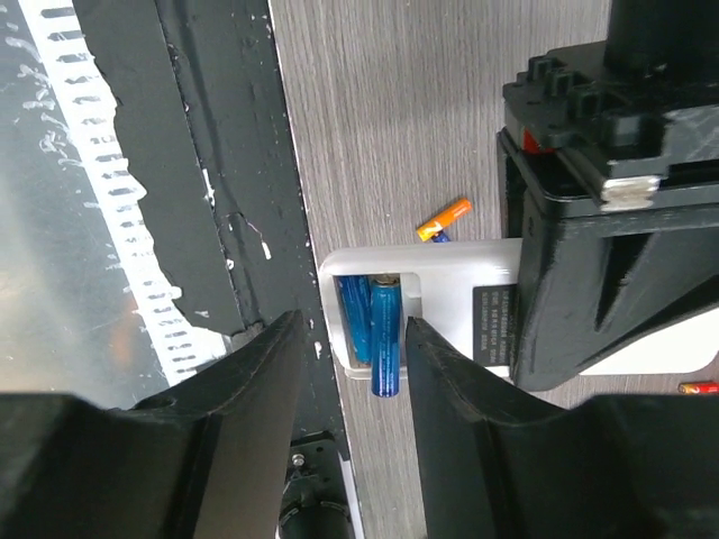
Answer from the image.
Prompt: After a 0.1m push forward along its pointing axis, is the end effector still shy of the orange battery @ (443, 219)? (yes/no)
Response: yes

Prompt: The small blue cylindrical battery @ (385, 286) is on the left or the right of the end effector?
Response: Aligning the TCP with the small blue cylindrical battery @ (385, 286) requires a shift to the right.

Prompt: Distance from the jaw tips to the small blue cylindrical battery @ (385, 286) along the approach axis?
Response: Looking down the gripper's axis, the fingertips are behind the small blue cylindrical battery @ (385, 286) by 6mm.

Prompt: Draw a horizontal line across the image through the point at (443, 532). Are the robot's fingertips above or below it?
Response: The robot's fingertips appear above the point at (443, 532) in the image.

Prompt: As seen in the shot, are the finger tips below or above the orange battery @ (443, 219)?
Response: The finger tips appear below the orange battery @ (443, 219) in the shot.

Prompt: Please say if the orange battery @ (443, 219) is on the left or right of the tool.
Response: To center on the orange battery @ (443, 219), the arm must translate right.

